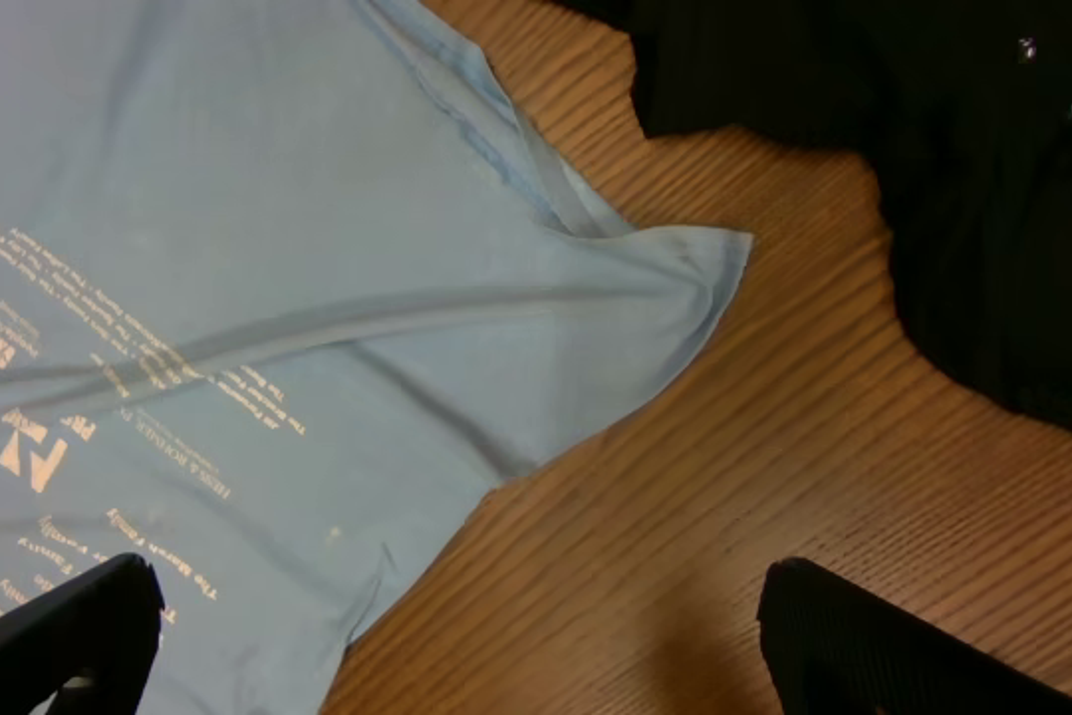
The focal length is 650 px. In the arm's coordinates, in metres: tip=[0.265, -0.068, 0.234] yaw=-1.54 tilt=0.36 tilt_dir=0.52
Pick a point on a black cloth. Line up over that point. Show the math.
Black cloth: pixel (943, 86)
Where the gripper would land: (545, 371)
Gap right in the image: about 0.163 m
Gap up in the image: about 0.127 m
Image right, in the arm's axes = (cos(yaw), sin(yaw)) = (cos(-1.54), sin(-1.54)) = (0.031, -1.000)
Image up, in the arm's axes = (-sin(yaw), cos(yaw)) = (1.000, 0.031)
Move = gap right * image right + gap up * image up = 0.163 * (0.031, -1.000) + 0.127 * (1.000, 0.031) = (0.132, -0.159) m
Goal = tip + move = (0.265, -0.068) + (0.132, -0.159) = (0.397, -0.227) m
Distance to move = sqrt(0.132^2 + (-0.159)^2) = 0.207 m
Already lined up (within 0.02 m)? 0.207 >= 0.02, so no
